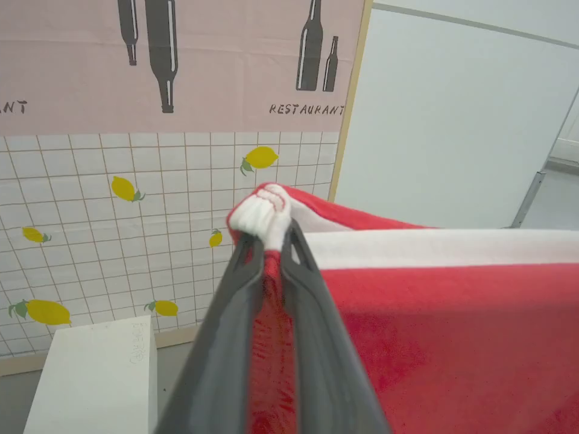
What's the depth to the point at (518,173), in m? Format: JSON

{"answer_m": 1.341}

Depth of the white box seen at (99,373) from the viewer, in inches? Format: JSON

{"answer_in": 22.9}

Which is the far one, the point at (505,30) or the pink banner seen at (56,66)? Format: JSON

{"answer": "point at (505,30)"}

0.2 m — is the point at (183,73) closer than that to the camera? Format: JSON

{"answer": false}

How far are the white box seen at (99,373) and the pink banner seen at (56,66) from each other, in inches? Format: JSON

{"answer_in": 23.3}

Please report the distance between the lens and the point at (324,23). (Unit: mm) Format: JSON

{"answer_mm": 546}

